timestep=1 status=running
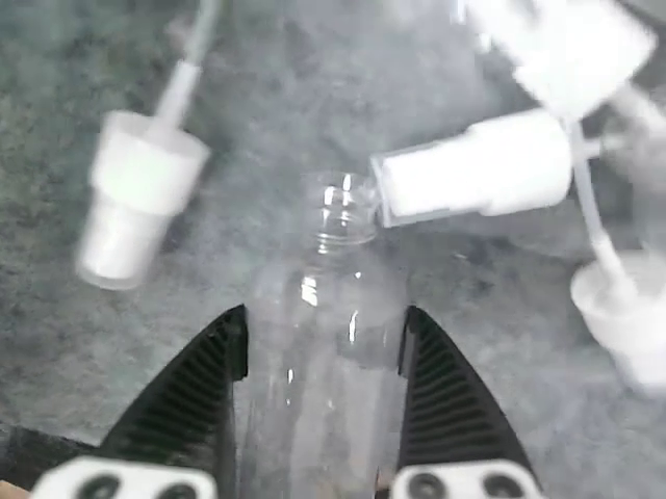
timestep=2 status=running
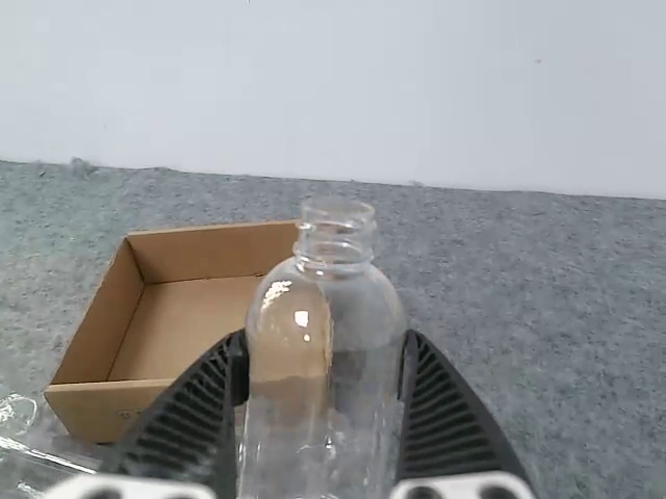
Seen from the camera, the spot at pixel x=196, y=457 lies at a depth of eighty-five millimetres.
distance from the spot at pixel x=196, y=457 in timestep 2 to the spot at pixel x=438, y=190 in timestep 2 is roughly four hundred ninety-nine millimetres
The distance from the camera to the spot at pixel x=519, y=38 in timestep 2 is four hundred fifty-three millimetres.
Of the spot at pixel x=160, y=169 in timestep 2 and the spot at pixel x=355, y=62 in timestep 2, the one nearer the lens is the spot at pixel x=355, y=62 in timestep 2.
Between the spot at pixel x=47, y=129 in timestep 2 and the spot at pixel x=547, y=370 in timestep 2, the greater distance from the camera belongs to the spot at pixel x=47, y=129 in timestep 2.
